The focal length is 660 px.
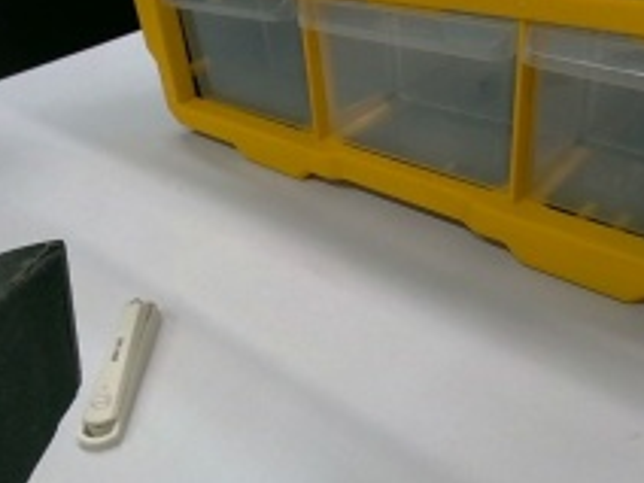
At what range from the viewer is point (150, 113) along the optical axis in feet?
1.621

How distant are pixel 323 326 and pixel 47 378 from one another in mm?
195

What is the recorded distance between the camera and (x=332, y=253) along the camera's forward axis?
12.55 inches

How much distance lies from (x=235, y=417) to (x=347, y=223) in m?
0.131

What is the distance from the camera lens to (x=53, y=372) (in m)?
0.087

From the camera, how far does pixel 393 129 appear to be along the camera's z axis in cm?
33.2

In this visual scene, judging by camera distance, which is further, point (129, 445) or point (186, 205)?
point (186, 205)

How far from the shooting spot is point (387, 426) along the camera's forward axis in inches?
9.08

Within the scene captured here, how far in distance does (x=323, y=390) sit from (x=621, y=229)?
0.138 meters

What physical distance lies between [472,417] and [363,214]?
5.54 inches

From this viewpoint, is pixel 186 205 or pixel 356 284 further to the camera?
pixel 186 205

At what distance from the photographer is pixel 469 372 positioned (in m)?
0.247

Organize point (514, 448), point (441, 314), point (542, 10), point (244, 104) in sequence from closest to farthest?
point (514, 448) < point (542, 10) < point (441, 314) < point (244, 104)

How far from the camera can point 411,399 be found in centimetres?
23.9

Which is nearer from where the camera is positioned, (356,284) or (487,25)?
(487,25)

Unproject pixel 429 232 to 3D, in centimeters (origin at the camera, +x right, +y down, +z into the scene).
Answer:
(5.3, -0.5, 32.5)

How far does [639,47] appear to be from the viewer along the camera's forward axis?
0.220 m

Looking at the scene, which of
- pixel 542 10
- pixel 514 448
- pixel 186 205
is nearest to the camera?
pixel 514 448

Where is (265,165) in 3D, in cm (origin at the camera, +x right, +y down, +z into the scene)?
(-3.4, -4.6, 40.1)

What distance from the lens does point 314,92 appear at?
0.351m

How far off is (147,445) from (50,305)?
16.5 cm

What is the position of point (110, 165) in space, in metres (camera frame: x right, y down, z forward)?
(-0.137, -0.050, 0.430)

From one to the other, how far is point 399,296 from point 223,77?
0.659 ft
